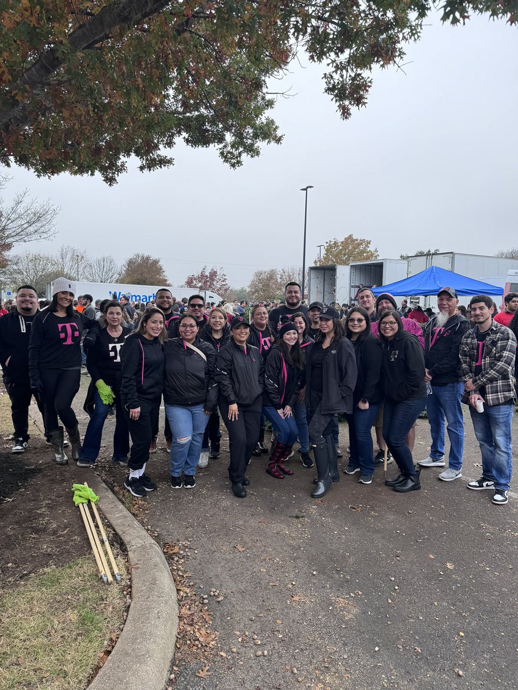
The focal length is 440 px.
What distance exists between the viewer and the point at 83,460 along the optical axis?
500cm

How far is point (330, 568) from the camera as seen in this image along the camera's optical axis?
3.26m

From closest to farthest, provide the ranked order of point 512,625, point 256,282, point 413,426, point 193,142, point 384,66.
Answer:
point 512,625, point 384,66, point 413,426, point 193,142, point 256,282

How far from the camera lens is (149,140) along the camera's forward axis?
609 centimetres

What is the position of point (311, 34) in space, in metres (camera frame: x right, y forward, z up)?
(0.51, 4.27, 3.04)

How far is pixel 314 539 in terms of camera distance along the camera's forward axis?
364 centimetres

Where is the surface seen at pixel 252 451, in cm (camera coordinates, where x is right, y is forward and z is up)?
(-7, 473, -115)

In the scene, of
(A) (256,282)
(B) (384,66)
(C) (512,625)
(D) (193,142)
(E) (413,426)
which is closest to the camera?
(C) (512,625)

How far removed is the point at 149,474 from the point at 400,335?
317 centimetres

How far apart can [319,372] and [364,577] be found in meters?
2.08

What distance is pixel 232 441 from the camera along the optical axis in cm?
454

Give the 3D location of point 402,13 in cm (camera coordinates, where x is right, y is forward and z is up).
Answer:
(121, 369, 280)

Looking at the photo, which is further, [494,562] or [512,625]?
[494,562]

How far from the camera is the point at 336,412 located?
4477mm

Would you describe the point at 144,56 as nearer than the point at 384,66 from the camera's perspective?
Yes

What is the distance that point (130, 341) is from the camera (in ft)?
14.4

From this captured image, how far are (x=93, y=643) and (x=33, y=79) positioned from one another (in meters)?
3.56

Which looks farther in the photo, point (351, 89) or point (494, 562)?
point (351, 89)

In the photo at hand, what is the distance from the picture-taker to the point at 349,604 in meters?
2.88

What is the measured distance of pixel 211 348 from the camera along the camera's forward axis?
15.6 feet

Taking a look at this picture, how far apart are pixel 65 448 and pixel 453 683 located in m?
4.84

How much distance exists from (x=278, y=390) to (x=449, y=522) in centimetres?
210

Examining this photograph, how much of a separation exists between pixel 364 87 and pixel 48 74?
324 centimetres
